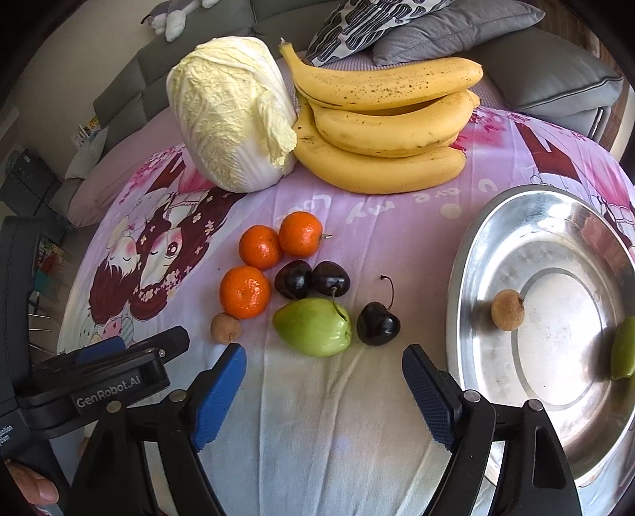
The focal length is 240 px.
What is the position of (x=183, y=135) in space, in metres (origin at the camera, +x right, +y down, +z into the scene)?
(-0.122, -0.128, 0.162)

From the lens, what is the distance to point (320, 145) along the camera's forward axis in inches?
7.66

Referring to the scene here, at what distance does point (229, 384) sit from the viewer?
90 mm

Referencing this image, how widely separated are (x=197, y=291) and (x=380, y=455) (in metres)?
0.210

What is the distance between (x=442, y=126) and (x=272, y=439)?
278 millimetres

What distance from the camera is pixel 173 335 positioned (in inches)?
5.46

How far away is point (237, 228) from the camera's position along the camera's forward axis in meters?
0.235

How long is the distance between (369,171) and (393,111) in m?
0.063

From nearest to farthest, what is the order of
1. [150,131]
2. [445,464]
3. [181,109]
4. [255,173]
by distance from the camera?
[445,464] → [181,109] → [255,173] → [150,131]

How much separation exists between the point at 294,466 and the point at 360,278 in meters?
0.146

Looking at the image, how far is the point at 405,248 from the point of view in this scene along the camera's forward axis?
178 millimetres

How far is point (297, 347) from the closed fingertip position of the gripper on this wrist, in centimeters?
2.8

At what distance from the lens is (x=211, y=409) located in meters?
0.071

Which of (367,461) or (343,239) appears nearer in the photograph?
(367,461)

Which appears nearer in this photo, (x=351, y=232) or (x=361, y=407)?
(x=361, y=407)

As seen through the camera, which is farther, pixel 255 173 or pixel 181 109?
pixel 255 173

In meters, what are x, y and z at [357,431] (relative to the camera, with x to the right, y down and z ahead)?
(0.023, 0.098, 0.134)

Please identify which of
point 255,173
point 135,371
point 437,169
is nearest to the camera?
point 135,371

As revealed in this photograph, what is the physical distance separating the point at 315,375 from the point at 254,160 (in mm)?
184

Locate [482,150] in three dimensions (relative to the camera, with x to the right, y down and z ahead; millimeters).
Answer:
(181, -146, 201)

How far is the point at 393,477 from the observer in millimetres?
113

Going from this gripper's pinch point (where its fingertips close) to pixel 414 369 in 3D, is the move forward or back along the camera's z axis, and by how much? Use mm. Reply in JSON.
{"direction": "back", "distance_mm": 35}

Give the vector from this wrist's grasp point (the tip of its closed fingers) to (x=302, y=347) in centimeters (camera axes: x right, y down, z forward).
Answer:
(-1.4, 0.6, 1.9)

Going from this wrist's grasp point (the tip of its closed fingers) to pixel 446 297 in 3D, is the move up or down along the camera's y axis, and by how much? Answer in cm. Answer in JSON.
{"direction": "up", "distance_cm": 2.4}

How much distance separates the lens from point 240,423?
154mm

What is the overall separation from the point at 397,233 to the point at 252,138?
0.143 meters

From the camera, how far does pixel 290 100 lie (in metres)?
0.179
